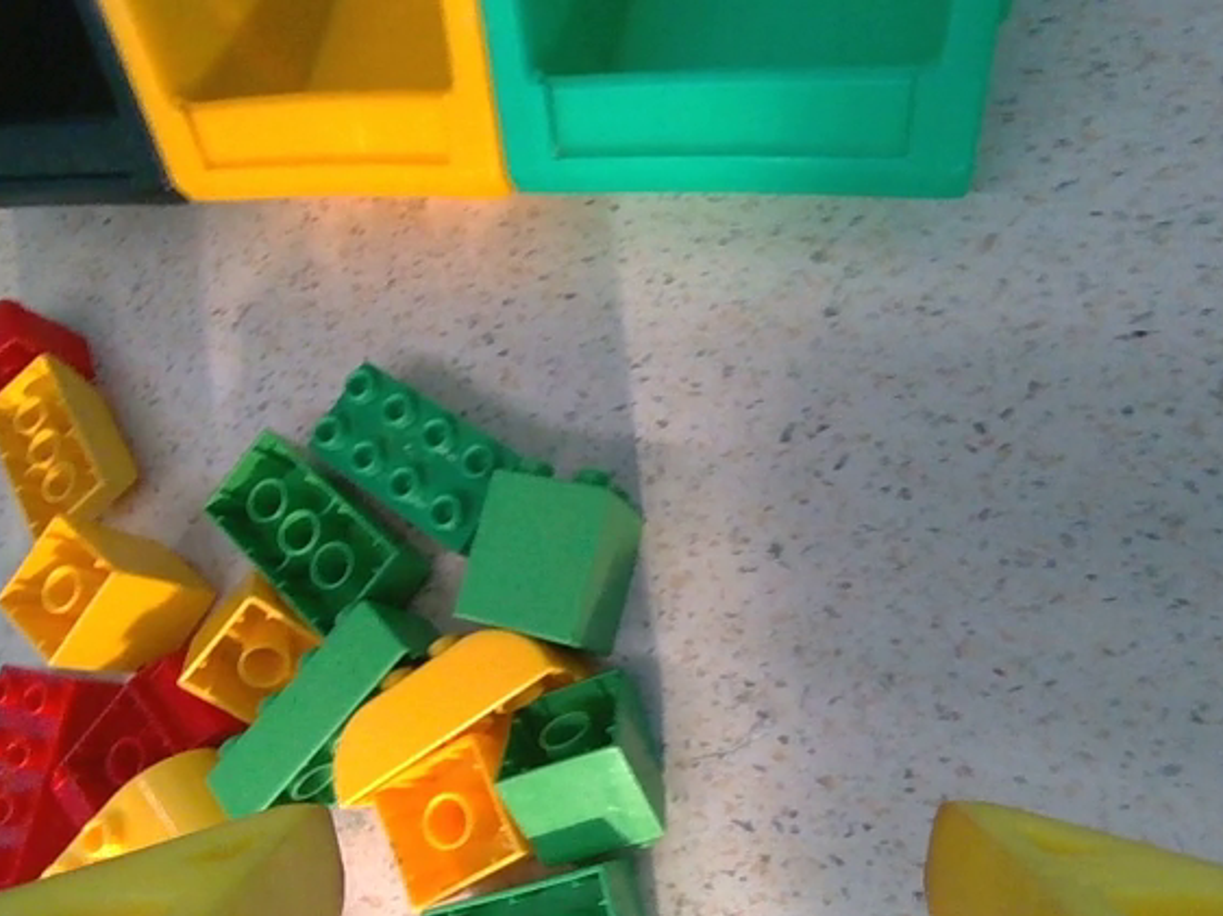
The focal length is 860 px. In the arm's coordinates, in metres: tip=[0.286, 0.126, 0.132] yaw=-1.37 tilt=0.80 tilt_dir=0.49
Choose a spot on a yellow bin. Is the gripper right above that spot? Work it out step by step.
Yellow bin: at (270, 98)
Where the gripper would land: (776, 814)
Offset right in the picture ≈ -0.129 m
Offset up in the picture ≈ 0.203 m
Picture right, in the arm's axes = (cos(yaw), sin(yaw)) = (cos(-1.37), sin(-1.37)) = (0.199, -0.980)
Picture up, in the arm's axes = (-sin(yaw), cos(yaw)) = (0.980, 0.199)
Move = offset right × picture right + offset up × picture up = -0.129 × (0.199, -0.980) + 0.203 × (0.980, 0.199) = (0.173, 0.167) m
New position = tip + move = (0.286, 0.126) + (0.173, 0.167) = (0.459, 0.293) m
Length of the move = √(0.173² + 0.167²) = 0.240 m
Lined up (within 0.02 m)? 0.240 ≥ 0.02, so no
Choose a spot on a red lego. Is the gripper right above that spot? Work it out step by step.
Red lego: at (9, 336)
Where the gripper would land: (776, 814)
Offset right in the picture ≈ -0.243 m
Offset up in the picture ≈ 0.155 m
Picture right, in the arm's axes = (cos(yaw), sin(yaw)) = (cos(-1.37), sin(-1.37)) = (0.199, -0.980)
Picture up, in the arm's axes = (-sin(yaw), cos(yaw)) = (0.980, 0.199)
Move = offset right × picture right + offset up × picture up = -0.243 × (0.199, -0.980) + 0.155 × (0.980, 0.199) = (0.104, 0.269) m
New position = tip + move = (0.286, 0.126) + (0.104, 0.269) = (0.390, 0.395) m
Length of the move = √(0.104² + 0.269²) = 0.288 m
Lined up (within 0.02 m)? 0.288 ≥ 0.02, so no
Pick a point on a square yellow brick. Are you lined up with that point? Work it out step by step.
Square yellow brick: at (105, 599)
Where the gripper would land: (776, 814)
Offset right in the picture ≈ -0.173 m
Offset up in the picture ≈ 0.058 m
Picture right, in the arm's axes = (cos(yaw), sin(yaw)) = (cos(-1.37), sin(-1.37)) = (0.199, -0.980)
Picture up, in the arm's axes = (-sin(yaw), cos(yaw)) = (0.980, 0.199)
Move = offset right × picture right + offset up × picture up = -0.173 × (0.199, -0.980) + 0.058 × (0.980, 0.199) = (0.022, 0.181) m
New position = tip + move = (0.286, 0.126) + (0.022, 0.181) = (0.308, 0.307) m
Length of the move = √(0.022² + 0.181²) = 0.182 m
Lined up (within 0.02 m)? 0.182 ≥ 0.02, so no
